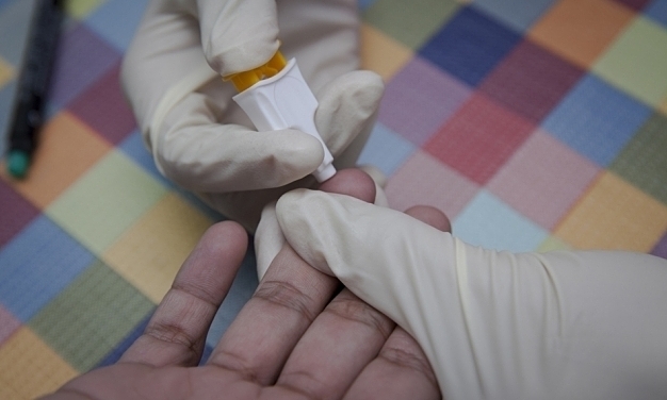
What's the camera's distance to the lancet device located at [281, 102]? Report lengths in cm.
=> 30.5cm.
Which one is closer to the lens, point [547, 328] or point [7, 12], in this image?
=> Point [547, 328].
Does the yellow cap on lancet located at [258, 72] lie beyond 70cm of the camera?
=> No.
Give me the direct distance from the lancet device located at [281, 102] to the yellow cap on lancet located at [258, 72]. Report lengths in cm.
=> 1.2cm.
I want to know how far point [7, 12] is from point [303, 323]. Report lengths in cm.
=> 21.7cm.
I'm trying to figure out if point [303, 323] or point [450, 190] is closer to the camera. Which?
=> Point [303, 323].
